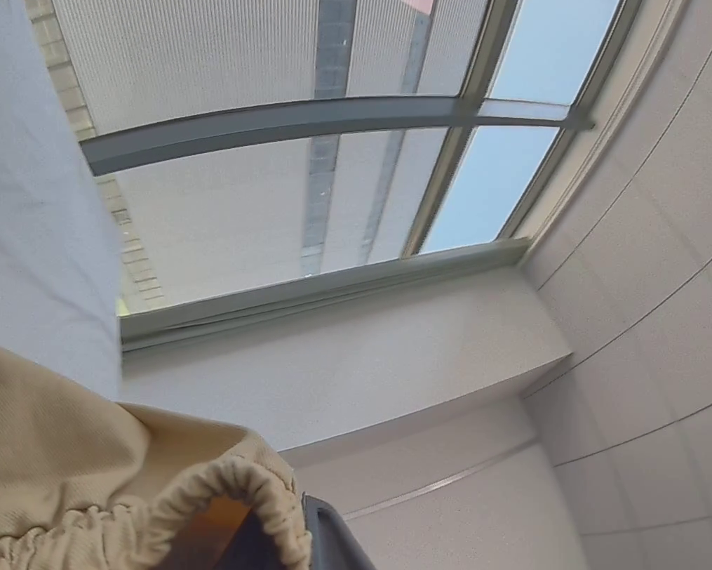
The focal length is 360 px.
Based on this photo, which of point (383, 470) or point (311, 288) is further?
point (383, 470)

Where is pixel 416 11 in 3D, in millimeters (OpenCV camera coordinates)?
(272, -1061, 1258)

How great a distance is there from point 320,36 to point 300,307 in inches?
55.14

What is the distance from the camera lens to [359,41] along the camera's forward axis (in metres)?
1.283

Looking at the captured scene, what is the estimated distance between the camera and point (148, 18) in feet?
2.930

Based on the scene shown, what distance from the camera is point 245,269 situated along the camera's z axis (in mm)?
1944

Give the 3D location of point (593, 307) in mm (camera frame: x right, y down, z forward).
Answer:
(1592, 127, 2265)

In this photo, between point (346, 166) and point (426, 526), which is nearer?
point (346, 166)

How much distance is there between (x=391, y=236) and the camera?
2311mm

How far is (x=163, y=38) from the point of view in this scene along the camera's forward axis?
968 mm

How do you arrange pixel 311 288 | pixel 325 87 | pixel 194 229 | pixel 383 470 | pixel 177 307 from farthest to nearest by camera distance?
pixel 383 470
pixel 311 288
pixel 177 307
pixel 194 229
pixel 325 87

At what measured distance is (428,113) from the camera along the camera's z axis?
154.2 cm

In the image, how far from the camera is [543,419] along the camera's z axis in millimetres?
2748

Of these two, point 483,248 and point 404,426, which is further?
point 483,248

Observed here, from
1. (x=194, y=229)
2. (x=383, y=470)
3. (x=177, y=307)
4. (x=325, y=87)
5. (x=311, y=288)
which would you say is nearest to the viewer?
(x=325, y=87)

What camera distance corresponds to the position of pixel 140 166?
1.190 m

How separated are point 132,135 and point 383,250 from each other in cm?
163.4

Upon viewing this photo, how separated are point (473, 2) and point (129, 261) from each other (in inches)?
75.40

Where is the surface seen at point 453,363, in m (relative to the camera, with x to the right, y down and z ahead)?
(0.615, 0.481, 2.247)

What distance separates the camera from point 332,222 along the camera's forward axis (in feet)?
6.406

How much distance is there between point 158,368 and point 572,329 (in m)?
2.717

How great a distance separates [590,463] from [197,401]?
272.5 cm

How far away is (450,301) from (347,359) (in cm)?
85.8
